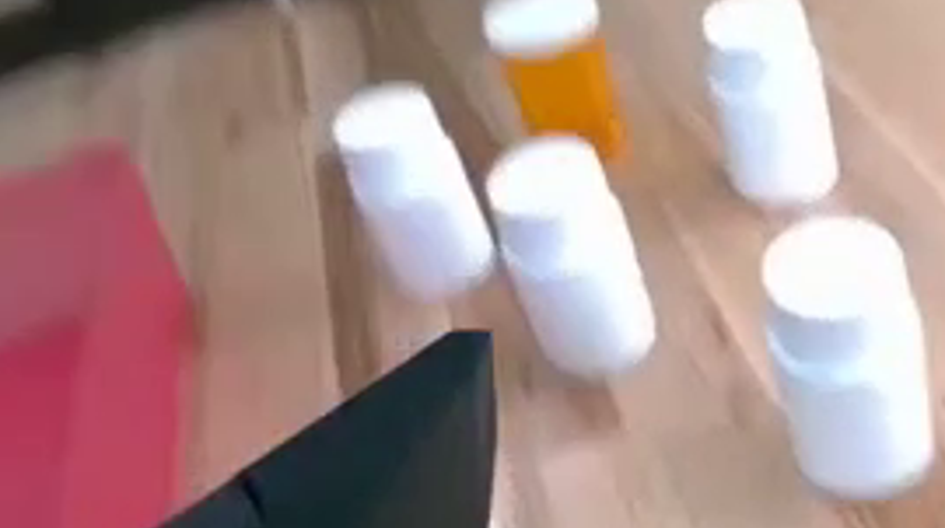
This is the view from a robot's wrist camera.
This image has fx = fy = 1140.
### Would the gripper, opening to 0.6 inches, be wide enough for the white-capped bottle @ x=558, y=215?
No.

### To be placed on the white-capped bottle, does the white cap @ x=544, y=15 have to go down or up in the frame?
Down.

